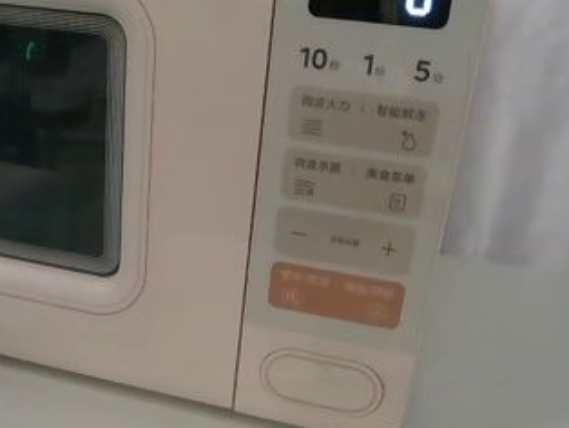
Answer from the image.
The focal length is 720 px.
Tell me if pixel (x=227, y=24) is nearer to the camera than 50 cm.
Yes.
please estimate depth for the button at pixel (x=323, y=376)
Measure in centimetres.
Roughly 33.7 cm.
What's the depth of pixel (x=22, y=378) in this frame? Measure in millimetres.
Roughly 372 mm.
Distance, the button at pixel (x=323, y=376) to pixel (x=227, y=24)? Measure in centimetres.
Roughly 16.5 cm.
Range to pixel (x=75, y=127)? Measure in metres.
Roughly 0.322 m.
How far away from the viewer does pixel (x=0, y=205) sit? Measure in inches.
Roughly 13.6 in.
